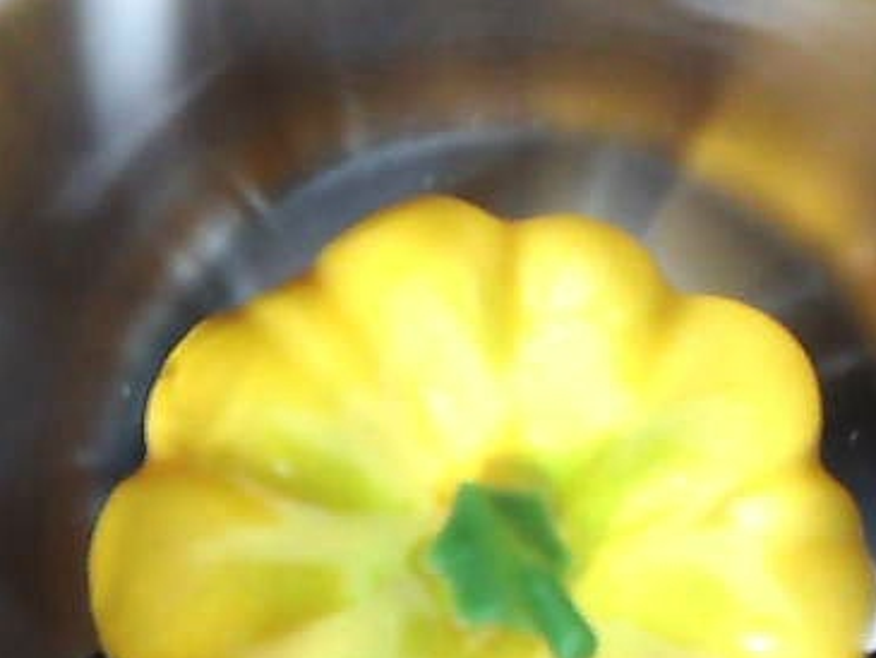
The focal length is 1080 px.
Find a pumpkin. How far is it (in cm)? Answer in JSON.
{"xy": [481, 572], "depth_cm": 8.6}
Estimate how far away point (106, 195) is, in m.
0.139
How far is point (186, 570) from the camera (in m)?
0.095
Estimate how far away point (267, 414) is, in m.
0.095
